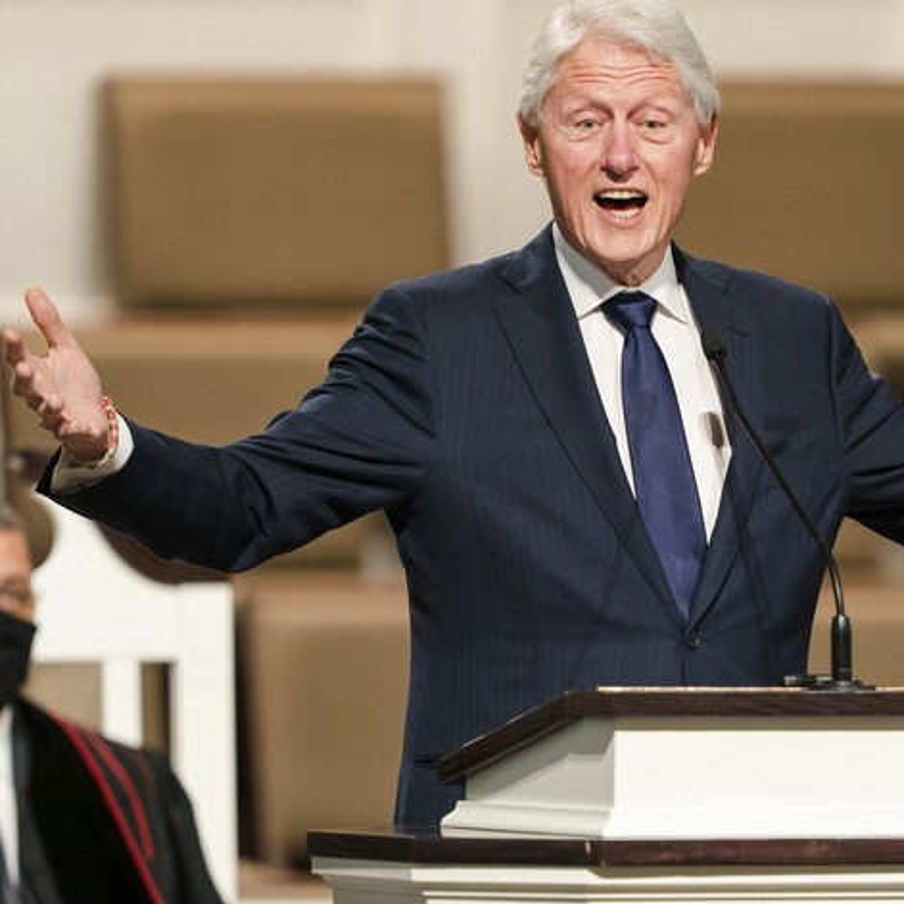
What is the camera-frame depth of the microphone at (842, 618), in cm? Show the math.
Edge pixels: (718, 337), (817, 690)
Real size across the line of sight ≈ 31.8 cm
Size in the image = sqrt((817 - 718)^2 + (690 - 337)^2) = 367 px
Focal length ≈ 18260 px
Depth = focal length * real size / size in the image = 18260 * 31.8 / 367 = 1582.2 cm
